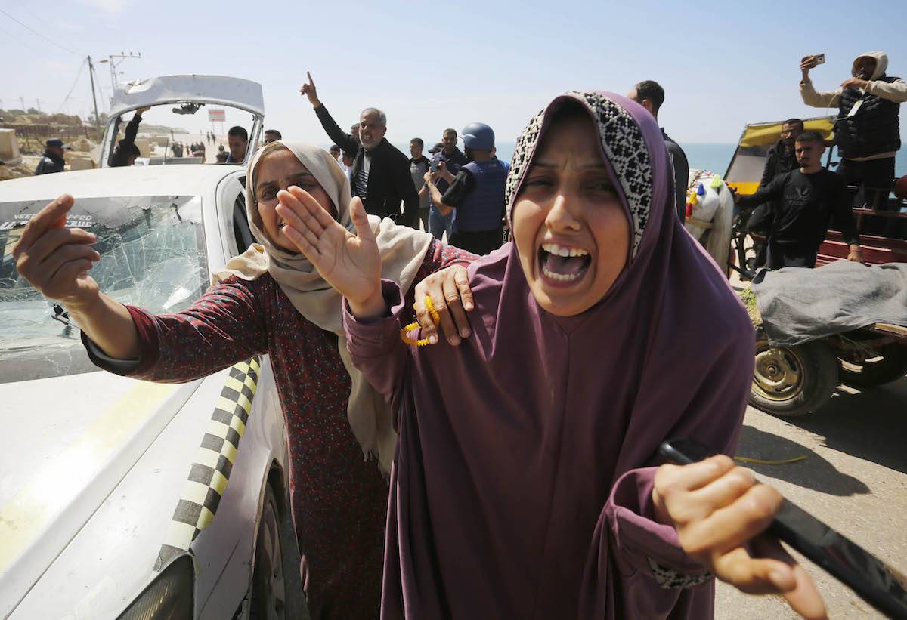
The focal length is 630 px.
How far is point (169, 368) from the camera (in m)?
1.208
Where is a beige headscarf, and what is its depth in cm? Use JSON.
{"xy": [320, 294], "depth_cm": 131.1}
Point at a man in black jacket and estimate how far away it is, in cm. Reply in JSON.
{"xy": [372, 162], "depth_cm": 362.9}
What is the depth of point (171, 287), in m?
1.733
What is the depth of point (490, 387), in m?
1.163
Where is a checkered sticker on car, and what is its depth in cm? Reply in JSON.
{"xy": [212, 462], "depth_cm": 127.0}
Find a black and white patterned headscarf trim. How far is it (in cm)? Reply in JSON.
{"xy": [615, 150], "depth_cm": 100.4}
